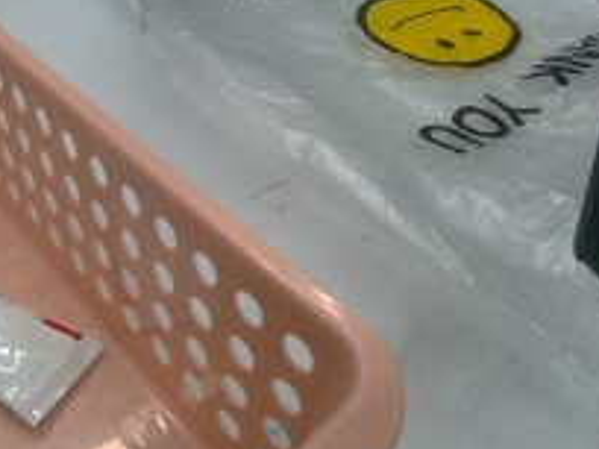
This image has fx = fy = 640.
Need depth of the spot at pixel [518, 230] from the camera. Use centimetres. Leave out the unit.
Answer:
27.7
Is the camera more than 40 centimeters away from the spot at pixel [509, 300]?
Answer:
No.
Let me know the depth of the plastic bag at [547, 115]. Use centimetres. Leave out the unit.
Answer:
33.9
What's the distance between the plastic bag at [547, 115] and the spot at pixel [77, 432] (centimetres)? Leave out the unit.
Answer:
27.3
